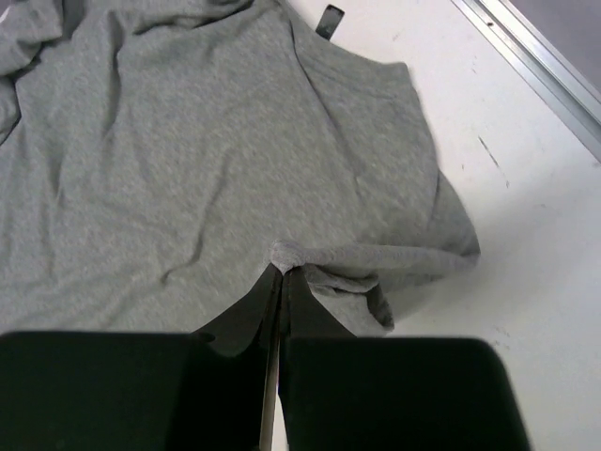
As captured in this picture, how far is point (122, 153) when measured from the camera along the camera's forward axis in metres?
0.37

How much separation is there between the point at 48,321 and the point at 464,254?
439 millimetres

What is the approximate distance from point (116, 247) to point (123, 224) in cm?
2.6

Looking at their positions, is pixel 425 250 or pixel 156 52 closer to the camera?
pixel 425 250

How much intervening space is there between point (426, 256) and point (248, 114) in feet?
0.66

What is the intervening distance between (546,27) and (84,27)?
0.43 meters

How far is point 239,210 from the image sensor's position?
1.132ft

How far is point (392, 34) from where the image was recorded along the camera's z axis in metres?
0.31

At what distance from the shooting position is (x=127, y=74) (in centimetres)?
36.3

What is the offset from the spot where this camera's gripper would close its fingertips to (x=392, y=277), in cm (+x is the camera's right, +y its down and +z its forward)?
(7.9, 2.1, 14.5)

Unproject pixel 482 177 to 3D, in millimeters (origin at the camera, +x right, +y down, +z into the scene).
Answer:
(147, -44, 296)

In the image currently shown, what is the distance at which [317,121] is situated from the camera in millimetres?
323

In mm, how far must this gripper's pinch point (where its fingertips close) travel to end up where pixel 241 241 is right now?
202

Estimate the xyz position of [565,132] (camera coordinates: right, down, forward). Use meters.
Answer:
(0.205, -0.077, 0.281)

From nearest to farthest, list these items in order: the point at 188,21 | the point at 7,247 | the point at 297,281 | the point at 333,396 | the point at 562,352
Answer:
the point at 333,396 → the point at 297,281 → the point at 562,352 → the point at 188,21 → the point at 7,247

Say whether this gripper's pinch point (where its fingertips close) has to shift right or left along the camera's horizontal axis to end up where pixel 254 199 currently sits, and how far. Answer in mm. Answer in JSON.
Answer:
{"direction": "left", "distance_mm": 37}

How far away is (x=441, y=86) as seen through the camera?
0.982 ft

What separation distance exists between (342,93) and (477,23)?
4.76 inches

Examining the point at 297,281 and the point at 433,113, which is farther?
the point at 433,113

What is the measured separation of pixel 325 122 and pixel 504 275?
0.20 metres

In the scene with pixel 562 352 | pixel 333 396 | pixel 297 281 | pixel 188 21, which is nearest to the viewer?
pixel 333 396

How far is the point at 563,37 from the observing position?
0.28 m

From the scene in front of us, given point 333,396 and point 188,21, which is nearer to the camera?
point 333,396

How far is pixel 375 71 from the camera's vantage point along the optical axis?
308 mm

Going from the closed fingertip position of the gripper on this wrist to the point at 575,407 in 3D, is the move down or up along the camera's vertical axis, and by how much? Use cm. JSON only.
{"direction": "down", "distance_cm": 12.4}

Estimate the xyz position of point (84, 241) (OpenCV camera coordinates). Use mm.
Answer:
(-232, 11, 389)

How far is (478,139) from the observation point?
29.5 centimetres
